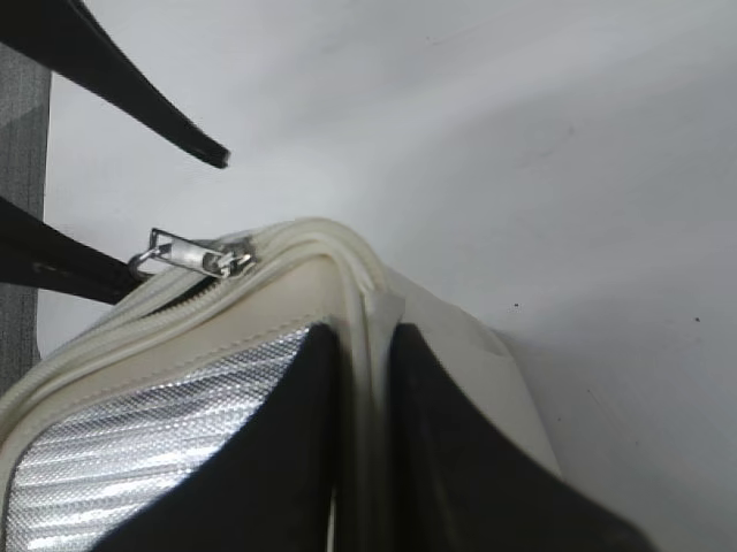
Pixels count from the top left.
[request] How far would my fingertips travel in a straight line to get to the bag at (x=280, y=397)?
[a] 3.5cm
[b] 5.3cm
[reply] a
